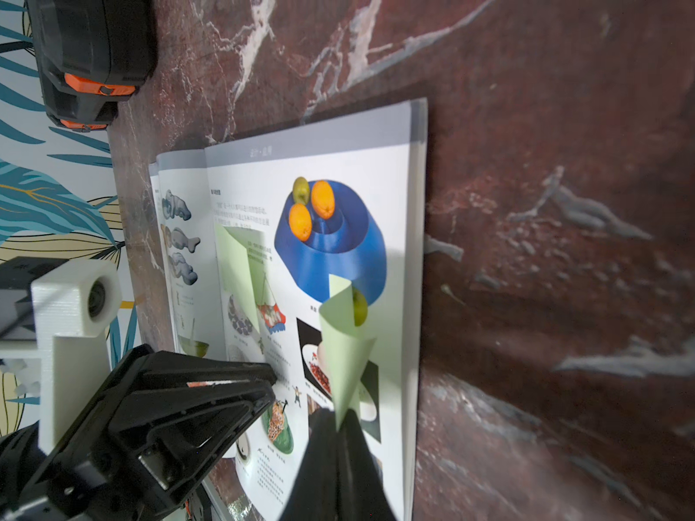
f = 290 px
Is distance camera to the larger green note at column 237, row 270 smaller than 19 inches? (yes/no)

Yes.

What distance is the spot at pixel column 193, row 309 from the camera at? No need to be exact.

10 inches.

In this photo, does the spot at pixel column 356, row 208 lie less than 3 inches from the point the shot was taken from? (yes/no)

No.

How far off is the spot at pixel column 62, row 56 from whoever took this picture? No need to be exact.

9 inches.

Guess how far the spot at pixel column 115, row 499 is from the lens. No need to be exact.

6 inches.

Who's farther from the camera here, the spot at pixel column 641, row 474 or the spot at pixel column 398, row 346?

The spot at pixel column 398, row 346.

